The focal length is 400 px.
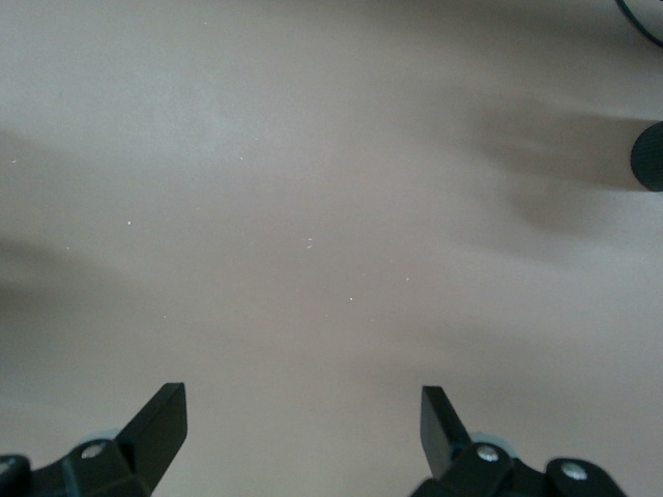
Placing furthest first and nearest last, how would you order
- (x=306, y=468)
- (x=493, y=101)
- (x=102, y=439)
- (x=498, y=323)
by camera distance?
(x=306, y=468), (x=498, y=323), (x=493, y=101), (x=102, y=439)

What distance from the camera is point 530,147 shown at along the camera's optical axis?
548 mm

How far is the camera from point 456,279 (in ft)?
1.883

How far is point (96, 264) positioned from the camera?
593 millimetres

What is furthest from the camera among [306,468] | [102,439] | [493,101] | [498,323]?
[306,468]

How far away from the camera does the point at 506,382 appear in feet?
1.933

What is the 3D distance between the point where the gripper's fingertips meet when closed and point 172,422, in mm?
52

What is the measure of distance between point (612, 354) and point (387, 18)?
0.573 m

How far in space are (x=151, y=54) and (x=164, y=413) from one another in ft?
1.872

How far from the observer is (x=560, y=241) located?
561 mm

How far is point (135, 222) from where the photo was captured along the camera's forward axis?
583 millimetres

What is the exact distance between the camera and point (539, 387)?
1.929 feet

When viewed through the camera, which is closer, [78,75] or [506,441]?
[78,75]

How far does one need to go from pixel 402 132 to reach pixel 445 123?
60mm

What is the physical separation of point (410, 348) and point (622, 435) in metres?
0.342

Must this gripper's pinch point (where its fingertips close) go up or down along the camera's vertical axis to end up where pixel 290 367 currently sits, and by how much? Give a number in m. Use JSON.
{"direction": "down", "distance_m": 0.115}

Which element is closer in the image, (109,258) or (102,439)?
(102,439)

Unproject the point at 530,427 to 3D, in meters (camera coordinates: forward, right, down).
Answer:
(0.596, 0.295, 0.266)

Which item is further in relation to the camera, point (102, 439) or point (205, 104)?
point (205, 104)

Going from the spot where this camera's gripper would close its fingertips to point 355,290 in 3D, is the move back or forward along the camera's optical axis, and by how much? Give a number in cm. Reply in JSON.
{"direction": "forward", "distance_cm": 41.8}

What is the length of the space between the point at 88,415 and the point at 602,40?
3.025ft

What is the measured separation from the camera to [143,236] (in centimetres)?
58.5

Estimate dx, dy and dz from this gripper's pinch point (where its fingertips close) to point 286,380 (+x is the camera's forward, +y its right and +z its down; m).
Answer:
(0.439, -0.061, 0.137)

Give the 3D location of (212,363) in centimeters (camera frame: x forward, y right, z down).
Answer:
(60.4, -18.3, 17.2)

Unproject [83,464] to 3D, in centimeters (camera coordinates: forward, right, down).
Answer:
(10.0, -6.3, 5.4)

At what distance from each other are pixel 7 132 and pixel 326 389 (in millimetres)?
599

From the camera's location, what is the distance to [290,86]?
551 millimetres
